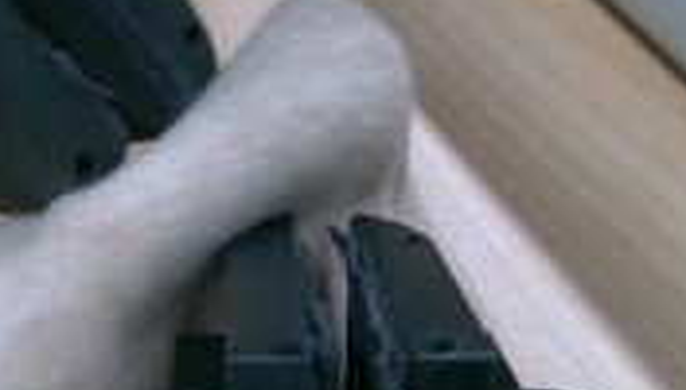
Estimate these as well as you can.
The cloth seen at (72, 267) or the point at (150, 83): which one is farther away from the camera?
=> Looks like the point at (150, 83).
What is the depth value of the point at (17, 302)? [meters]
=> Roughly 0.072 m.
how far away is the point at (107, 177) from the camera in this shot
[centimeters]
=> Estimated at 8.7 cm.
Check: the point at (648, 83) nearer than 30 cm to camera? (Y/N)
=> Y
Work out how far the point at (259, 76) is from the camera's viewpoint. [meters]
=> The depth is 0.088 m.
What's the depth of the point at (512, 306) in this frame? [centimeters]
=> Its depth is about 14.1 cm.
